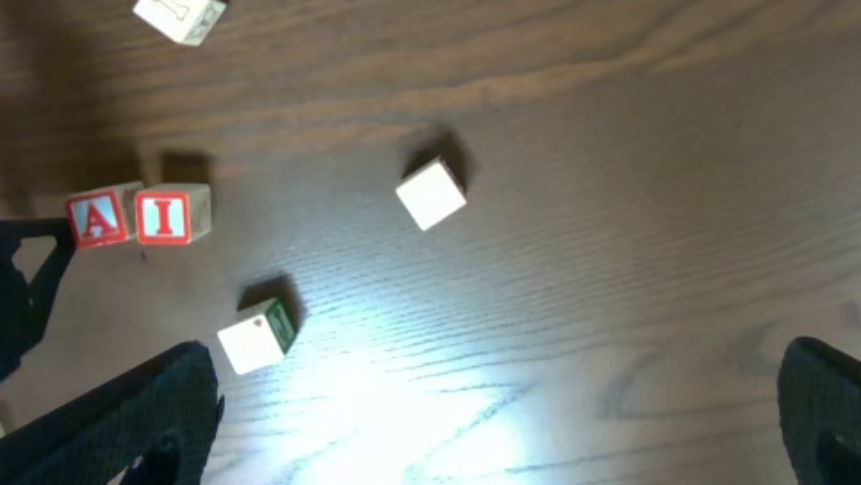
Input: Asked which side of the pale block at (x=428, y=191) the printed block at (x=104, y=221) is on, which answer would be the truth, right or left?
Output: left
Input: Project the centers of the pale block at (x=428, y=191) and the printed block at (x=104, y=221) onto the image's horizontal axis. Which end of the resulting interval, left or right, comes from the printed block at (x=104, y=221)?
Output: left
